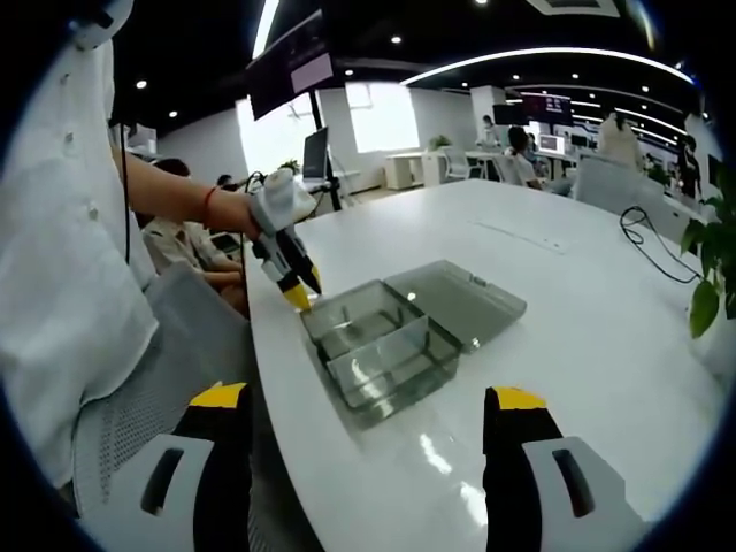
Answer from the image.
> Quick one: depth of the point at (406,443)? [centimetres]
Looks like 17.4 centimetres.
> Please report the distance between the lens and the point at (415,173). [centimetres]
474.9 centimetres or so.
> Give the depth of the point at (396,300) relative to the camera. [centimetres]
Roughly 30.1 centimetres.
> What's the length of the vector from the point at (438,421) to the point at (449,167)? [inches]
They're about 154.1 inches apart.
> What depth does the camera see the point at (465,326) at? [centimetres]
25.2 centimetres, roughly.
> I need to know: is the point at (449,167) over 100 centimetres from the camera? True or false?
True.
